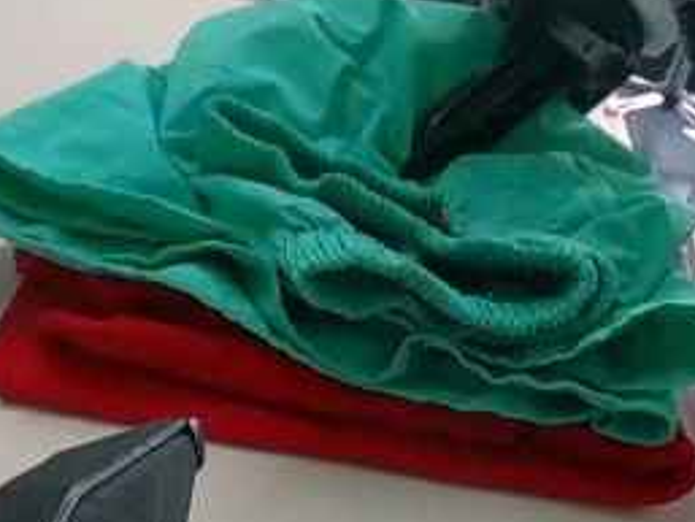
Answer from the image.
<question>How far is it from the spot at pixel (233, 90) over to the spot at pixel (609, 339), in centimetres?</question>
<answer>Roughly 14.7 centimetres.</answer>
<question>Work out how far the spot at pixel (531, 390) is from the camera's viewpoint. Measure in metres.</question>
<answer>Roughly 0.310 metres.</answer>
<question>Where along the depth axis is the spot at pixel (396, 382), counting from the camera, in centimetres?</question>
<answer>Roughly 30.2 centimetres.</answer>
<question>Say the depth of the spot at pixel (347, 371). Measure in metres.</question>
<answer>Roughly 0.298 metres.</answer>
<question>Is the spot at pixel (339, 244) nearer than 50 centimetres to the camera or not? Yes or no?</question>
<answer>Yes.</answer>
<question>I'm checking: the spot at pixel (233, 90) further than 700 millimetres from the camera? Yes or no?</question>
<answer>No.</answer>
